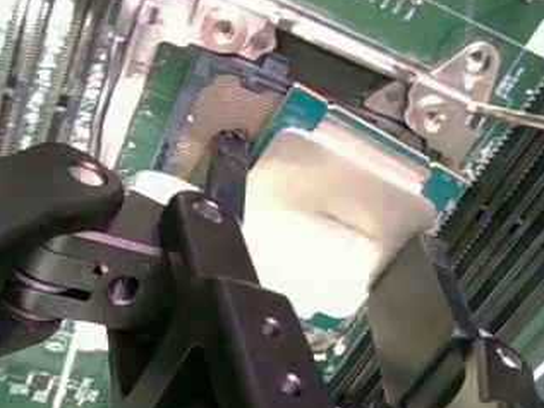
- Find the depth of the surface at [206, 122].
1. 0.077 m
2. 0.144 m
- 2. 0.144 m
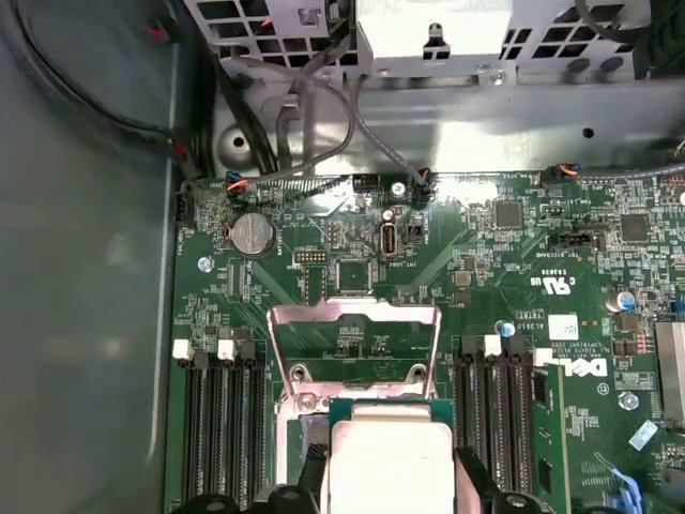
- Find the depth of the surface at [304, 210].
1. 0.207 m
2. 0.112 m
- 1. 0.207 m
